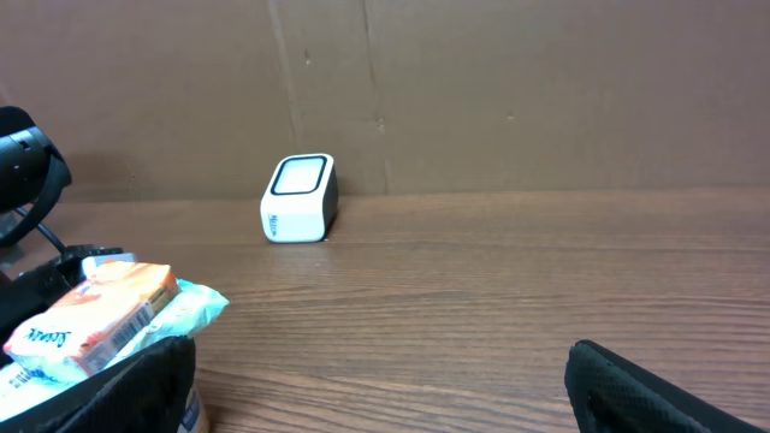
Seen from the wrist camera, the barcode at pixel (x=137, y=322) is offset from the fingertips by 14.0 cm left.
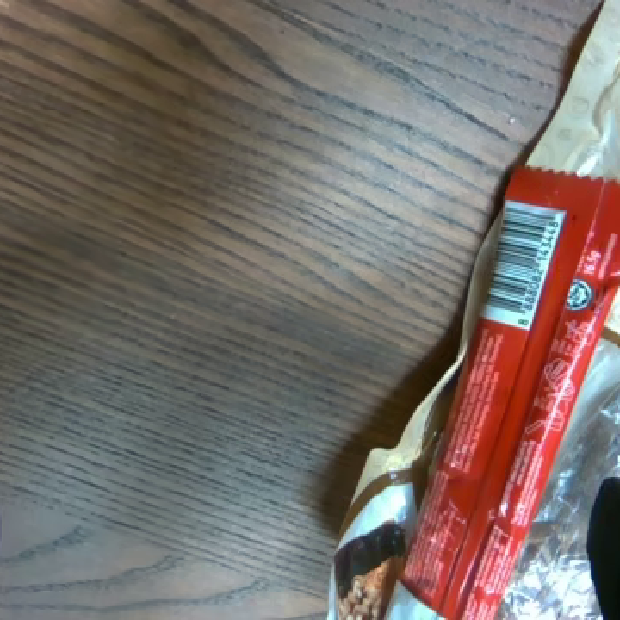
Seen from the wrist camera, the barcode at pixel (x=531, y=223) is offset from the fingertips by 6.6 cm right.
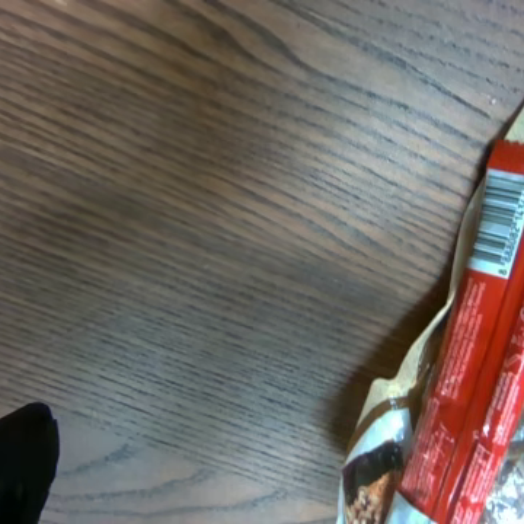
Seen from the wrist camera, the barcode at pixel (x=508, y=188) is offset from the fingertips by 6.6 cm right.
